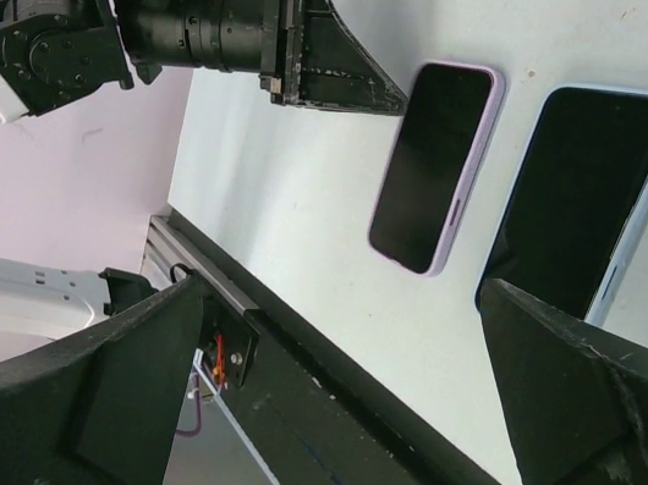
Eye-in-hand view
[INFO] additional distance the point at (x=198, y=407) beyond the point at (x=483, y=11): 31.1 centimetres
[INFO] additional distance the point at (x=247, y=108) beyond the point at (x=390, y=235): 22.3 centimetres
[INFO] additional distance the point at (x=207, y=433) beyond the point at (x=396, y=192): 25.5 centimetres
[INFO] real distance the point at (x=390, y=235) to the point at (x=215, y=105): 40.4 centimetres
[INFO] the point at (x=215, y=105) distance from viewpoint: 66.4 centimetres
